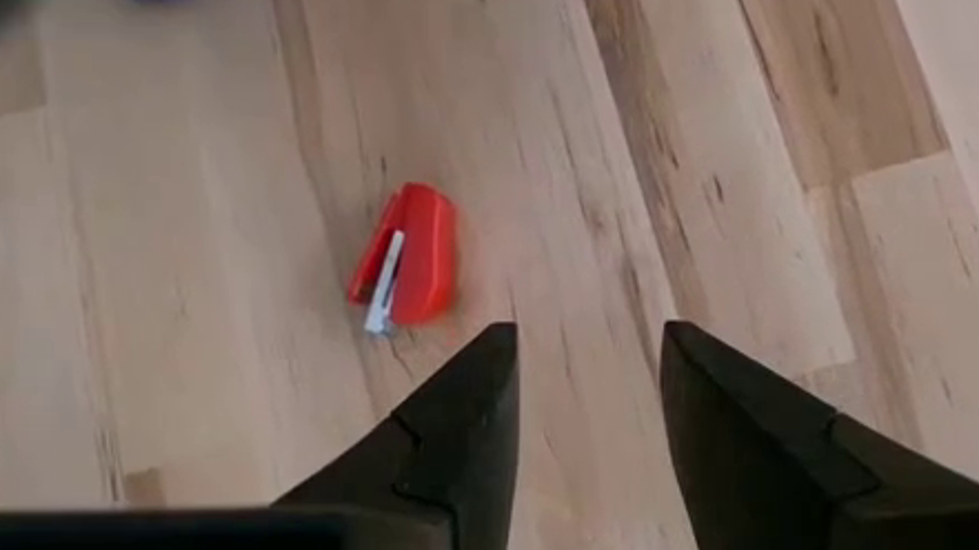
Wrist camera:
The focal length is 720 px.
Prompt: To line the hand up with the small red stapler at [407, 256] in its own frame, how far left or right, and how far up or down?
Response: Move the gripper 0.045m left and 0.024m down.

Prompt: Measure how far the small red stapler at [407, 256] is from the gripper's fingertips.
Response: About 0.105m from the small red stapler at [407, 256].

